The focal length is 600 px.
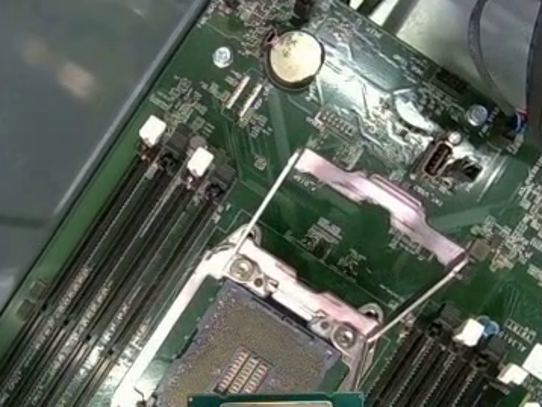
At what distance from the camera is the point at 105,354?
0.728ft

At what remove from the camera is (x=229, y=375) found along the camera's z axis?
22.3cm

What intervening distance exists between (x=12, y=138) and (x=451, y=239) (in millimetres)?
161

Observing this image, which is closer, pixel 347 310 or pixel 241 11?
pixel 347 310

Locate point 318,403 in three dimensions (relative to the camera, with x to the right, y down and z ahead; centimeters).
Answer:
(1.2, 5.1, 14.9)

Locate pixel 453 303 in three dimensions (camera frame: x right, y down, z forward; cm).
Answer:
(7.0, 3.9, 23.2)

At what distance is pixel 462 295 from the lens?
0.23 m

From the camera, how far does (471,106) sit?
0.778 feet

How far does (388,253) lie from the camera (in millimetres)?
232

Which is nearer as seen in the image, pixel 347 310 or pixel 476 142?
pixel 347 310

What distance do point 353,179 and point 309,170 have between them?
1.7cm

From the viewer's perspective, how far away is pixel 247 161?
232 mm

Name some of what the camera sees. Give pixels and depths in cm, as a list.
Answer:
- cpu cover [362, 188]: 23.2 cm

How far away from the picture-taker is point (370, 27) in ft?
0.78

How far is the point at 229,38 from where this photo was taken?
0.23 meters

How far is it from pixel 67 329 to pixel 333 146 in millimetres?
123

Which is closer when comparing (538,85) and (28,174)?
(28,174)

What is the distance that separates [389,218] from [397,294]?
2.9cm
